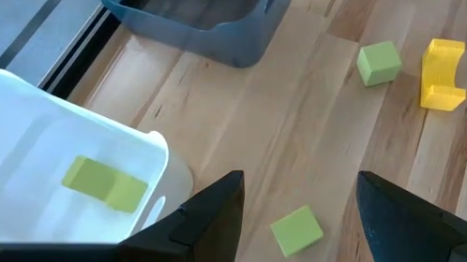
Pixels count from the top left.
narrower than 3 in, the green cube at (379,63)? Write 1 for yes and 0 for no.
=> 1
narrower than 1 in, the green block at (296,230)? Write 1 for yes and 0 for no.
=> 0
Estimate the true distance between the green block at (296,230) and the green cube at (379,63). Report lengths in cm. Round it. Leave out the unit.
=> 17
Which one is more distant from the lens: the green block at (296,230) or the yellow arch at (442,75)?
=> yellow arch
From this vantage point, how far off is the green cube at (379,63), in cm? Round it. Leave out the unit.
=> 29
